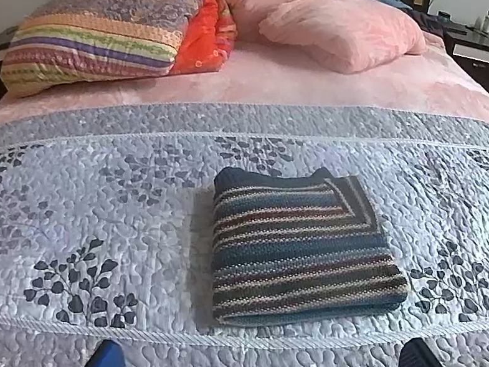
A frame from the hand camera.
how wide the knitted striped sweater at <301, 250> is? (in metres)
0.254m.

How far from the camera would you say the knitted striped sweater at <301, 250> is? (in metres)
0.522m.

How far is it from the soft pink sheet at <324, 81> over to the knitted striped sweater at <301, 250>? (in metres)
0.706m.

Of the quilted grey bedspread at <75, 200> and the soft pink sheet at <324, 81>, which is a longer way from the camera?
The soft pink sheet.

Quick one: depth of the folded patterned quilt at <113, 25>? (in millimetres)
857mm.

